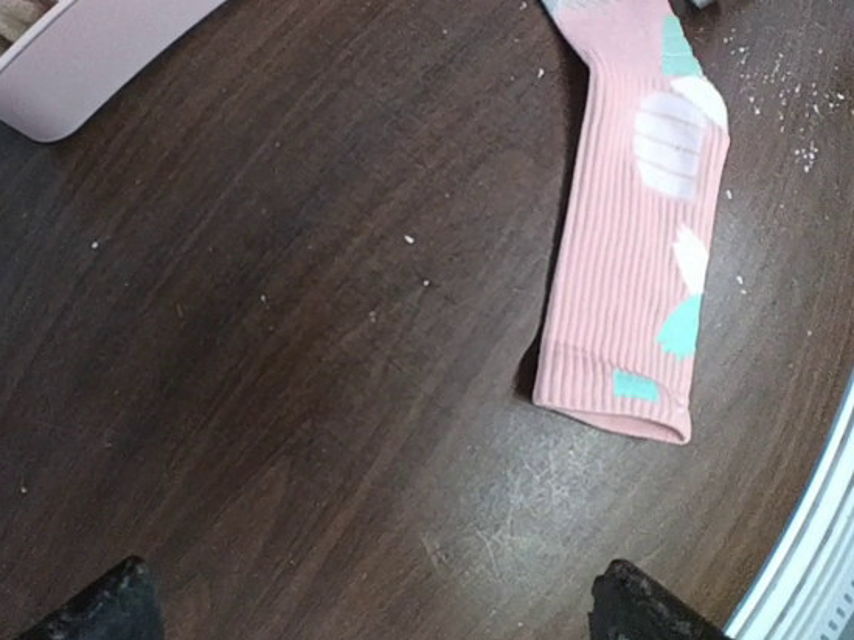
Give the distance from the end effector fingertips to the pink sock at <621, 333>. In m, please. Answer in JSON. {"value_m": 0.189}
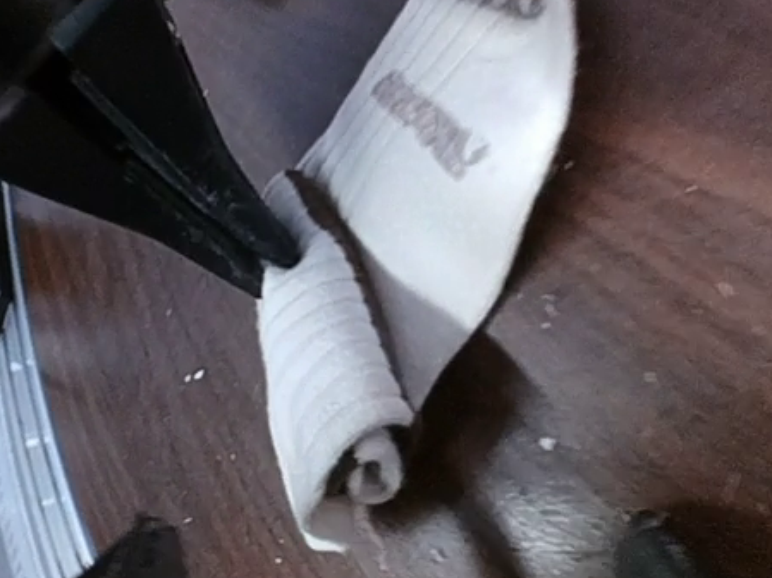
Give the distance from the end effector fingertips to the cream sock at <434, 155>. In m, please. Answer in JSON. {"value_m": 0.085}
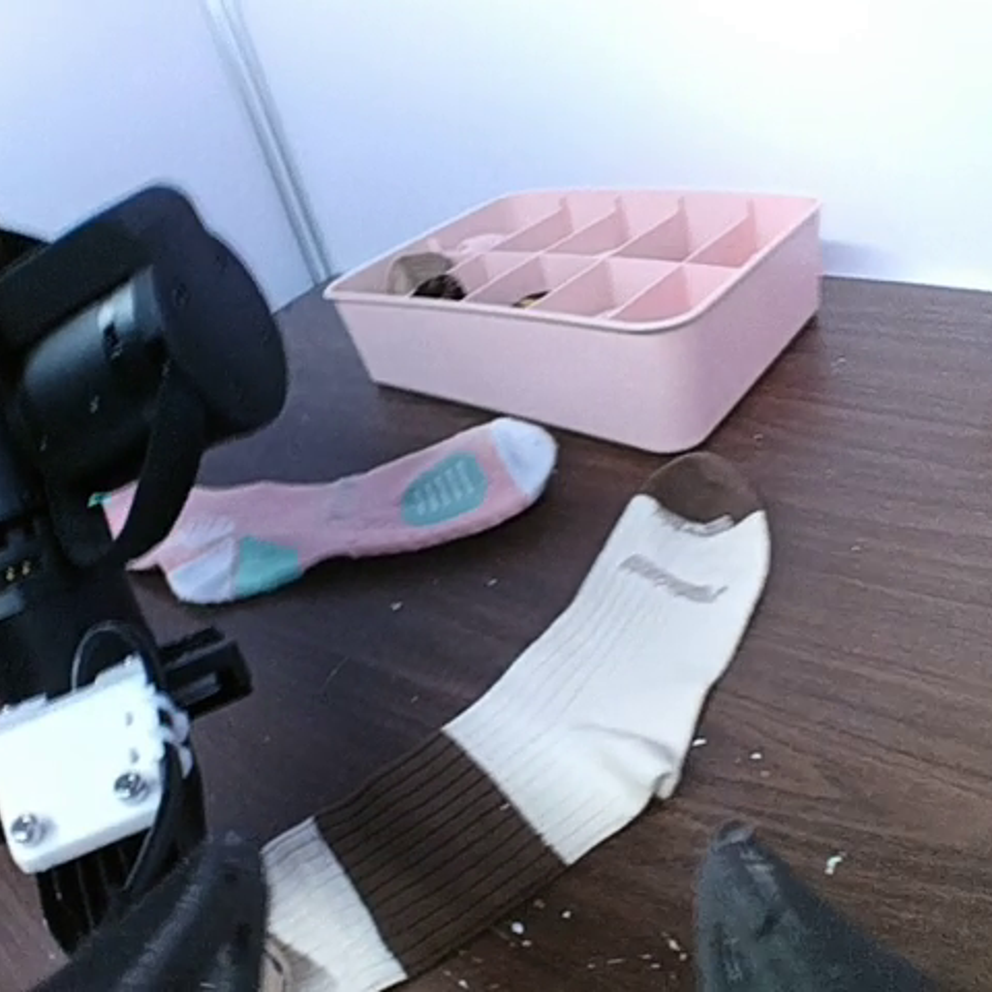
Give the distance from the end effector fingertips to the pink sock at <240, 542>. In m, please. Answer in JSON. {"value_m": 0.329}
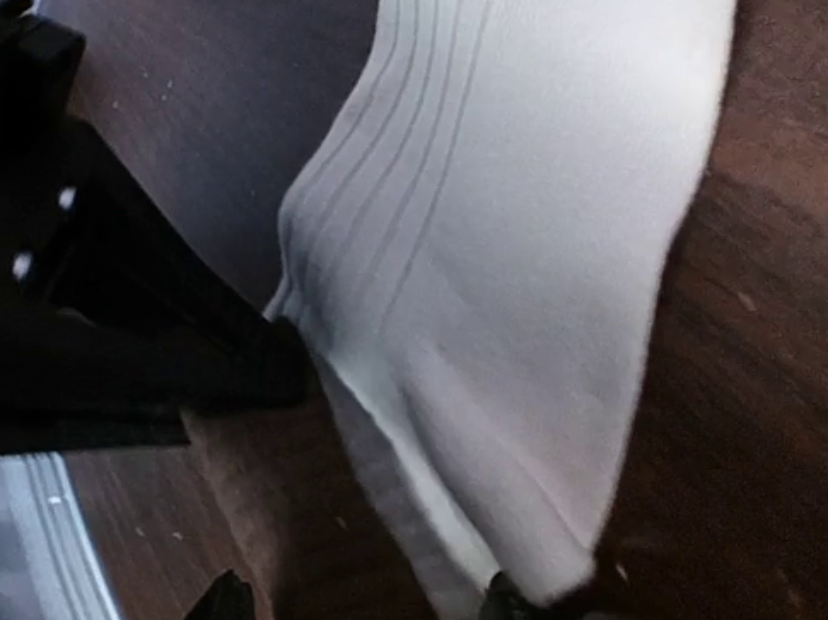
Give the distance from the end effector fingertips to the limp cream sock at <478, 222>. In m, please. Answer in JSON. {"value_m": 0.070}
